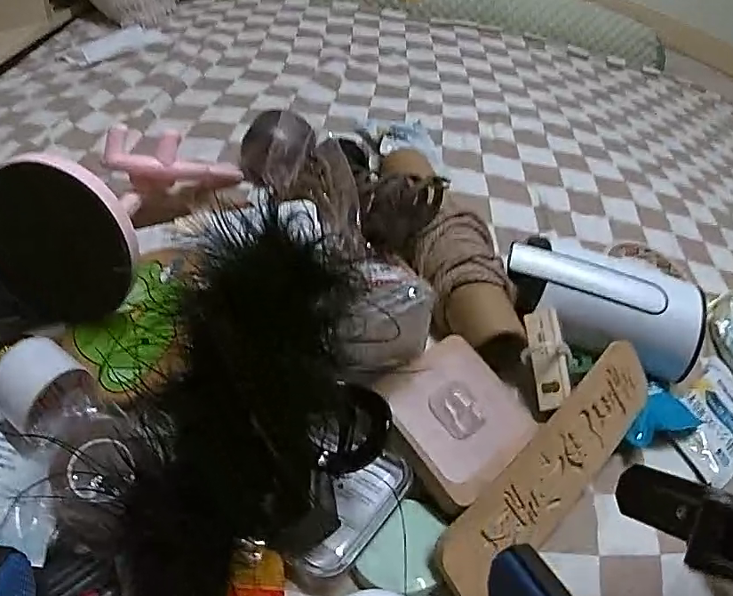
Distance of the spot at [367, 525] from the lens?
Roughly 22.8 cm.
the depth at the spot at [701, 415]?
Roughly 30.4 cm.
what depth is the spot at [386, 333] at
Roughly 23.3 cm.
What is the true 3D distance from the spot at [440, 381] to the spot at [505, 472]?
Roughly 5.6 cm.
